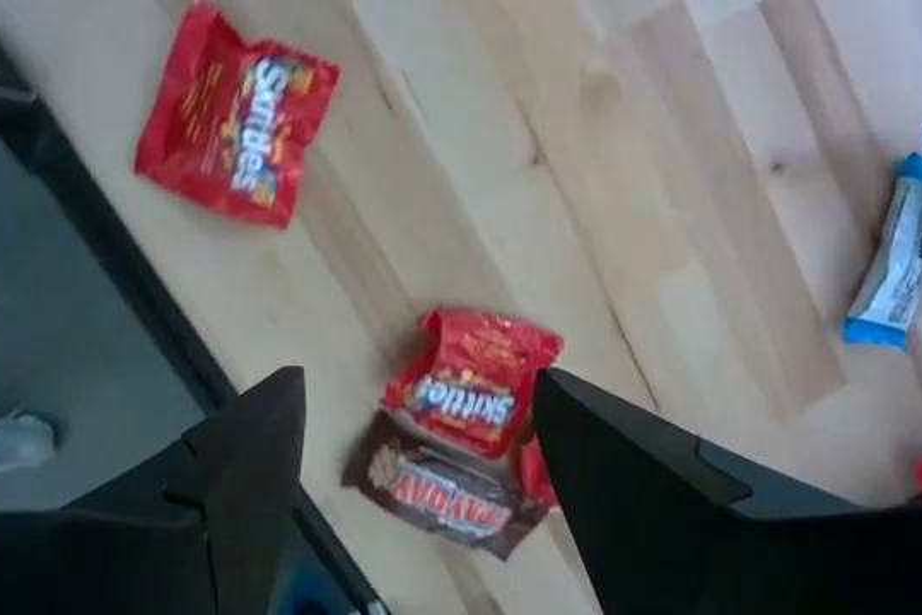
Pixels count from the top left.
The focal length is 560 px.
From the camera's view, the space between the brown Milky Way bar at (441,501) and the blue-and-white bar at (890,253) lies on which side of the blue-and-white bar at (890,253), left or right?
(A) right
(B) left
Answer: (B) left
Measuring horizontal pixel position from the image's left edge, is the brown Milky Way bar at (441,501) farther from that edge than the blue-and-white bar at (890,253)?
(A) yes
(B) no
Answer: (B) no
